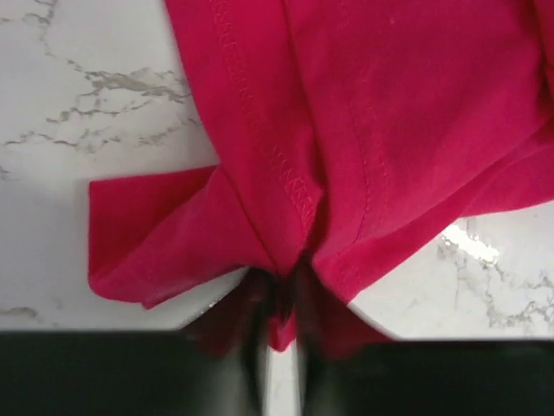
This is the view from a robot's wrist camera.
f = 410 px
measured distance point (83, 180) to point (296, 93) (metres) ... 0.070
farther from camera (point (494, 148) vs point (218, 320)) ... point (494, 148)
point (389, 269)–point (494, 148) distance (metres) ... 0.060
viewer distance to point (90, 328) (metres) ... 0.136
